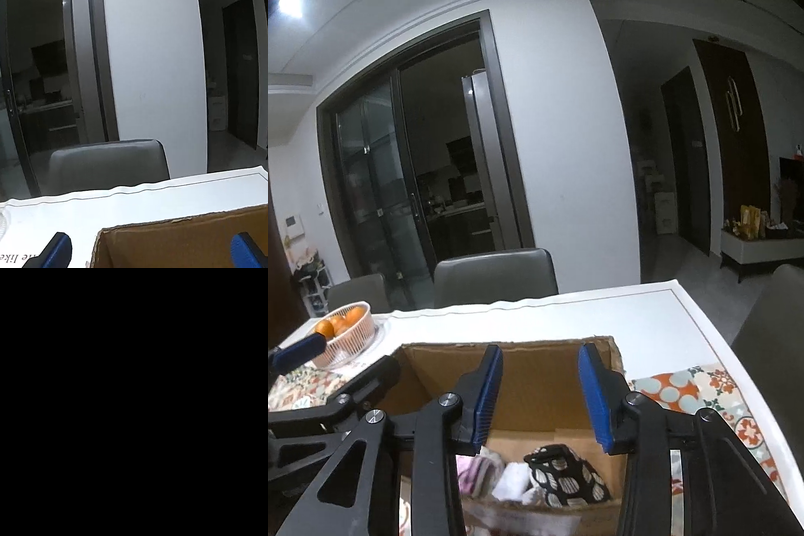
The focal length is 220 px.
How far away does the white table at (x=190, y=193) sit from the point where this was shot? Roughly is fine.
0.5 metres
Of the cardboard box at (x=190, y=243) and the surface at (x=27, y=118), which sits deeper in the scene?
The surface at (x=27, y=118)
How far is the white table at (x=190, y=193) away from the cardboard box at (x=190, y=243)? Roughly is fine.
0.3 metres
